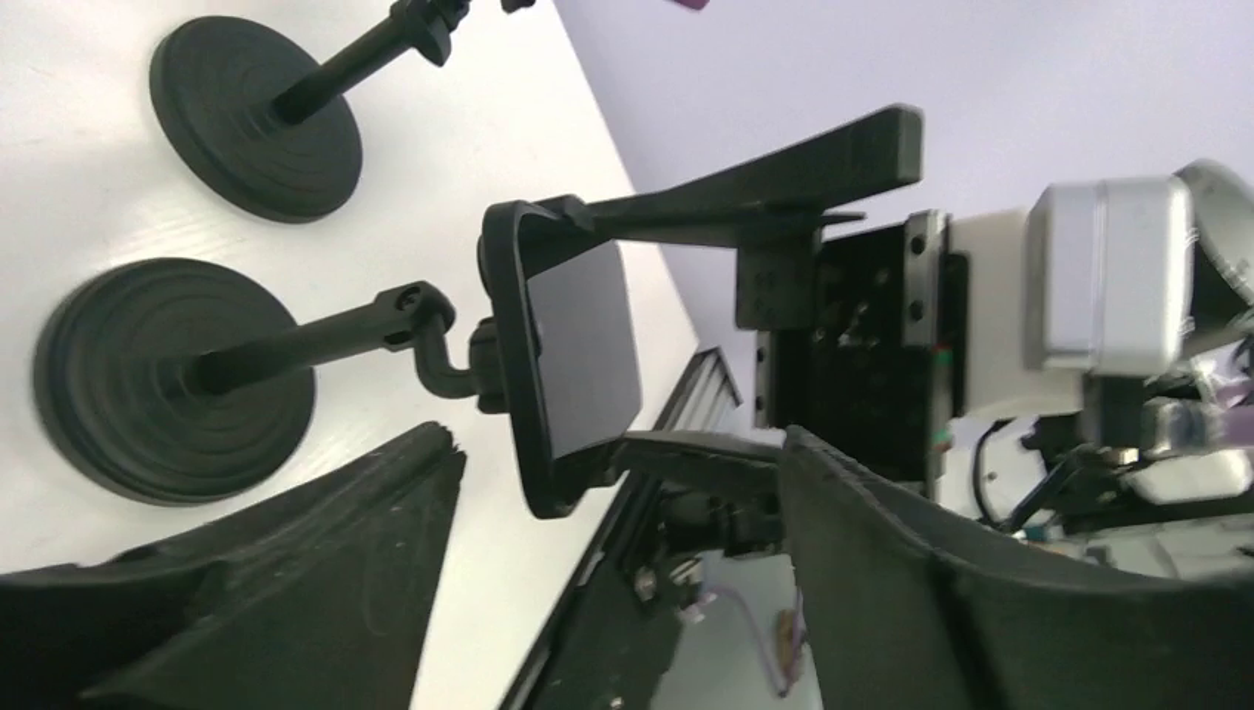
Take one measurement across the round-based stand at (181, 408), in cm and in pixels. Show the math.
True span: about 10.9 cm
Endpoints: (134, 264), (212, 500)
Span in pixels = sqrt((212 - 134)^2 + (500 - 264)^2) = 249 px
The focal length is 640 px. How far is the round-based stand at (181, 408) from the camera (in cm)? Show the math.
Depth = focal length * true span / span in pixels = 640 * 10.9 / 249 = 28.0 cm
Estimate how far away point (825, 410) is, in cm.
21.8
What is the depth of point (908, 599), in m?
0.075
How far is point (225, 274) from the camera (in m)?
0.310
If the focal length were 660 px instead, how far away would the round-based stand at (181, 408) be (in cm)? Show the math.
Depth = focal length * true span / span in pixels = 660 * 10.9 / 249 = 28.9 cm
